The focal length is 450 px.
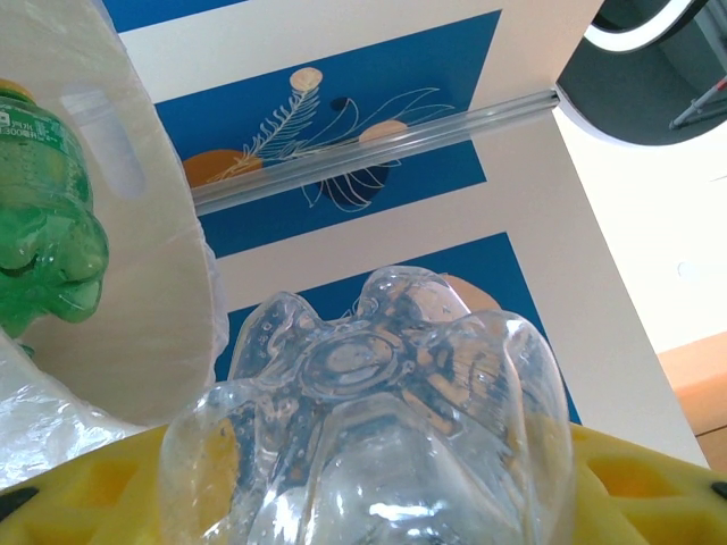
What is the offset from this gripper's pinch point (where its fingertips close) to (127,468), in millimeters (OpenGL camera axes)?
(-40, 3, 22)

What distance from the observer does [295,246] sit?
2.882 feet

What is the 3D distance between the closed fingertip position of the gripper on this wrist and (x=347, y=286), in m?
0.769

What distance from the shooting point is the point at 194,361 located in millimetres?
318

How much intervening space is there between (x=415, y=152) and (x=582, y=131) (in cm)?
196.2

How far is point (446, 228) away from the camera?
0.886m

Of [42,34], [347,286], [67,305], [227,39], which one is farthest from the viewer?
[347,286]

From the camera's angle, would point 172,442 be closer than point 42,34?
Yes

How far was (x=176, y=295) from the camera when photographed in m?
0.346

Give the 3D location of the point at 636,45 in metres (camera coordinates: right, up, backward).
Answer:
(1.254, 1.039, -2.033)

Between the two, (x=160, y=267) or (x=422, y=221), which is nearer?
(x=160, y=267)

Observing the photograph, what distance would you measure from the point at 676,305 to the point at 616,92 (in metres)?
1.151

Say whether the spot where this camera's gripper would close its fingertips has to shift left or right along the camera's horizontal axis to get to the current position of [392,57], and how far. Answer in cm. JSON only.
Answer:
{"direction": "right", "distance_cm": 4.2}

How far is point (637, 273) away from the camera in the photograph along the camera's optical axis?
2296 millimetres

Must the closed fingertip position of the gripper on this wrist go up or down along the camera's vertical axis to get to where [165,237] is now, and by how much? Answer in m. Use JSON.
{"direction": "up", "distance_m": 0.062}

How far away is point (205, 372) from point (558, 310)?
0.726 metres

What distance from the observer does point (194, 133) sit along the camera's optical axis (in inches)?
28.02

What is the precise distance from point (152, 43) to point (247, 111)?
0.606ft

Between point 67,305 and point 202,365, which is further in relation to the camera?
point 202,365

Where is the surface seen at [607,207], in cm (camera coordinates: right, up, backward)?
(131.9, 35.1, -240.8)

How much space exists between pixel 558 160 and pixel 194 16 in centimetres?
72.1

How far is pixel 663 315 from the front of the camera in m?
2.187

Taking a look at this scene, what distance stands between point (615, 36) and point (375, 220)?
195.4 cm

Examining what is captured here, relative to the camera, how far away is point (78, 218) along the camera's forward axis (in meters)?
0.192

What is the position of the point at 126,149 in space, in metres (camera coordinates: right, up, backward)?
(-0.175, 0.090, -0.326)

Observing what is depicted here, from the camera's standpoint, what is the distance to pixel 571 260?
2.863 feet

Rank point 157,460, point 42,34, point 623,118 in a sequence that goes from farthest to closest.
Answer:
point 623,118
point 42,34
point 157,460
